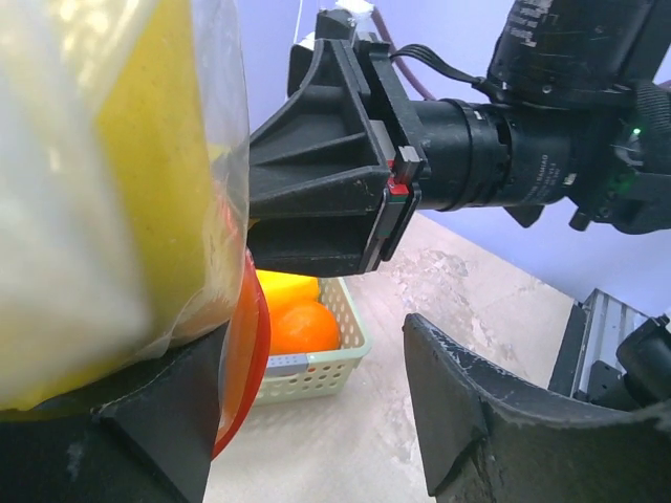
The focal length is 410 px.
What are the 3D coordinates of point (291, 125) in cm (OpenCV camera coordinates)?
(-2.1, -5.7, 17.9)

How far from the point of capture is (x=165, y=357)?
0.329 feet

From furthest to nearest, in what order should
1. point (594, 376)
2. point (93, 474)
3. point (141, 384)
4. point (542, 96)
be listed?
point (594, 376)
point (542, 96)
point (141, 384)
point (93, 474)

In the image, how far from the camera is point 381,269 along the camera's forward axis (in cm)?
61.3

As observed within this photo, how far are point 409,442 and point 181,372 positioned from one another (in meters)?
0.355

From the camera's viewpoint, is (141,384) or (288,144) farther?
(288,144)

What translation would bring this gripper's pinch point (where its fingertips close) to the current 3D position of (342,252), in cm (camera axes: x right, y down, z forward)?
(0.9, -2.6, 4.0)

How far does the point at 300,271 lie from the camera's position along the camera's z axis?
0.191m

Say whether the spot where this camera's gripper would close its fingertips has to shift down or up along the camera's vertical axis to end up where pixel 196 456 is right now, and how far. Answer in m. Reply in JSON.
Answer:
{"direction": "down", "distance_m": 0.029}

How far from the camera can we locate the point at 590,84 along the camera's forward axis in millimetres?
184

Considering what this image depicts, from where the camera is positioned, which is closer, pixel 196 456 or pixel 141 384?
pixel 141 384

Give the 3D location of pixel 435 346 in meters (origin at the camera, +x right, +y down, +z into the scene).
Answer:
(0.027, 0.026, 0.114)

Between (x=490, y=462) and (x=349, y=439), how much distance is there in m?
0.349

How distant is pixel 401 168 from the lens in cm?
16.0

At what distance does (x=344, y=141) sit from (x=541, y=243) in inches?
25.99

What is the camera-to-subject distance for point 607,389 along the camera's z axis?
0.503 metres

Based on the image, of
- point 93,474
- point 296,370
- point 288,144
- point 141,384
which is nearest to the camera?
point 93,474

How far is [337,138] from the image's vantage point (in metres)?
0.176

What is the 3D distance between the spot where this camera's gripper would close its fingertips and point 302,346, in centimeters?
24.5

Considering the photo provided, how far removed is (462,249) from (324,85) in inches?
22.55

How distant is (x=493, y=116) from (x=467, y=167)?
0.103ft

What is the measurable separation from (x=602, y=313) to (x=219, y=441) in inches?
27.62

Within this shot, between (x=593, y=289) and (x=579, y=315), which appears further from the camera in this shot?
(x=593, y=289)

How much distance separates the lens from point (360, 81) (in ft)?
0.599

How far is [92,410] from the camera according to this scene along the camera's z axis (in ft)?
0.216

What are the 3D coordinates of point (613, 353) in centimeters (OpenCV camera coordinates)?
(39.4, 14.2, 58.1)

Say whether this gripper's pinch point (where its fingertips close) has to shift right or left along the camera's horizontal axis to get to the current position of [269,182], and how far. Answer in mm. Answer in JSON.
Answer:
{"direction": "left", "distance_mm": 19}
